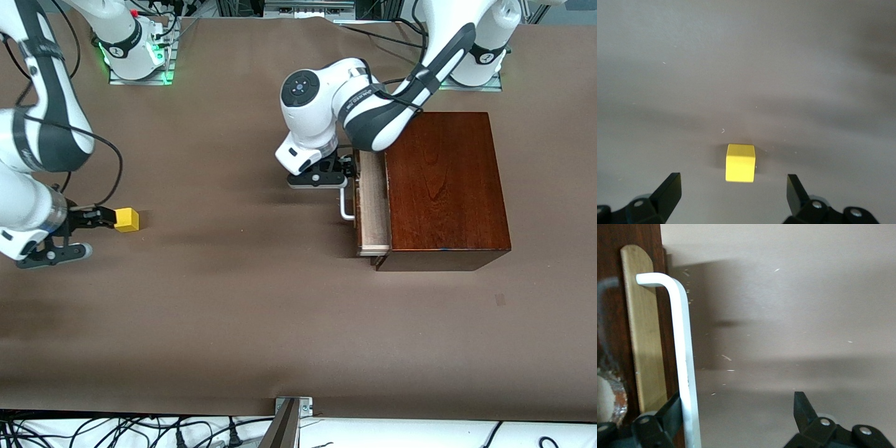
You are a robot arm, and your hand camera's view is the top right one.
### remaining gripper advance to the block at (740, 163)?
14.1 centimetres

